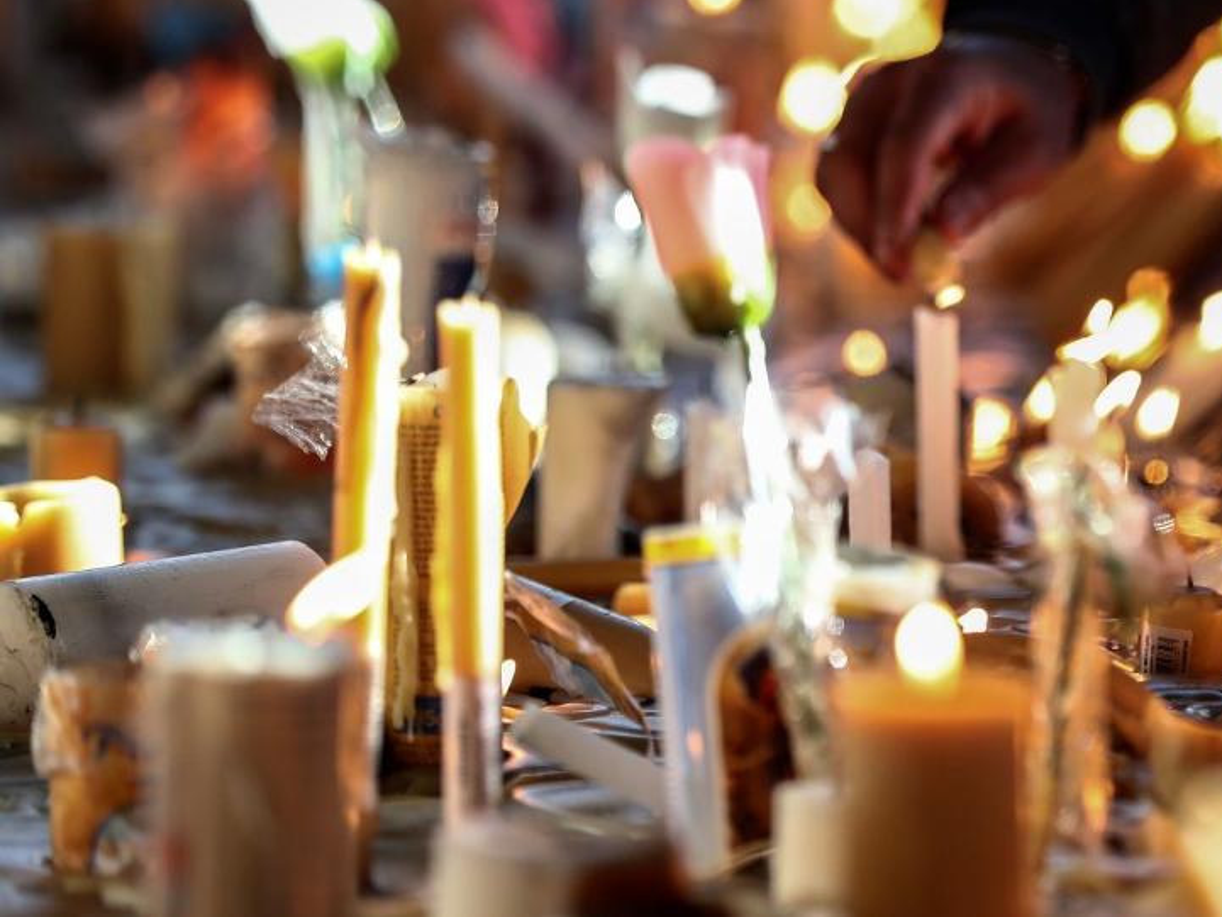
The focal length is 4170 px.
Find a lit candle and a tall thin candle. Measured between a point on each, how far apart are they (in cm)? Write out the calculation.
Lit candle: pixel (368, 455), depth ≈ 111.0 cm
Tall thin candle: pixel (468, 558), depth ≈ 105.8 cm
Offset across the image ≈ 4.2 cm
Depth offset = 111.0 − 105.8 = 5.2 cm
Total distance = √(offset across the image² + depth offset²) = √(4.2² + 5.2²) = 6.7 cm
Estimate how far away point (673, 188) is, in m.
1.16
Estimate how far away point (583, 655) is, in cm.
124.3
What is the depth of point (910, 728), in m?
0.97
